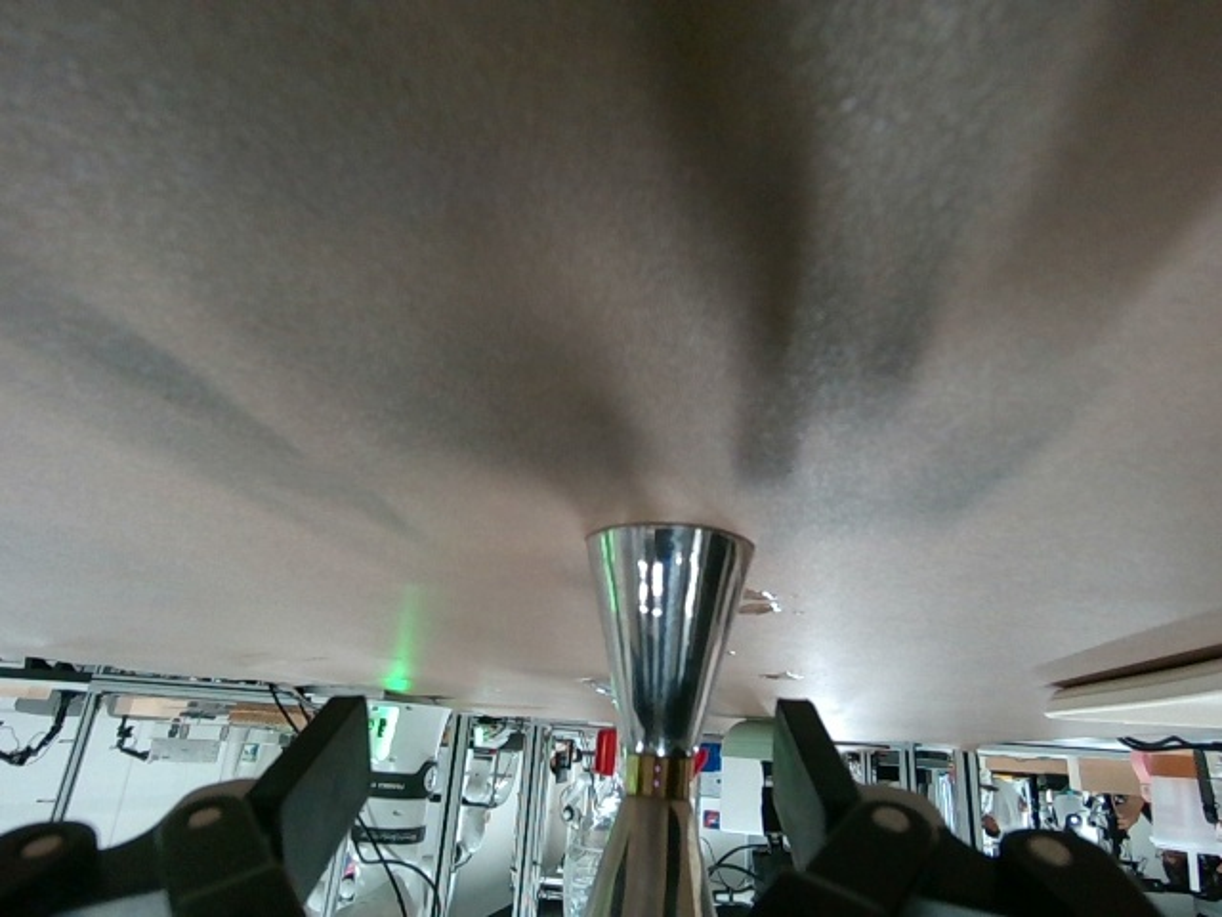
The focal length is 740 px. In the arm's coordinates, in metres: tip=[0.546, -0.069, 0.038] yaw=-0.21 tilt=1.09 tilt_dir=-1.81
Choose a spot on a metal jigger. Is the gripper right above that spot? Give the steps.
Metal jigger: at (669, 577)
Where the gripper would land: (581, 573)
Gap right in the picture ≈ 0.020 m
Gap up in the picture ≈ 0.015 m
Picture right, in the arm's axes = (cos(yaw), sin(yaw)) = (cos(-0.21), sin(-0.21)) = (0.978, -0.208)
Picture up, in the arm's axes = (-sin(yaw), cos(yaw)) = (0.208, 0.978)
Move = gap right * picture right + gap up * picture up = 0.020 * (0.978, -0.208) + 0.015 * (0.208, 0.978) = (0.023, 0.011) m
Goal = tip + move = (0.546, -0.069) + (0.023, 0.011) = (0.569, -0.058) m
Distance to move = sqrt(0.023^2 + 0.011^2) = 0.025 m
Lined up (within 0.02 m)? 0.025 >= 0.02, so no
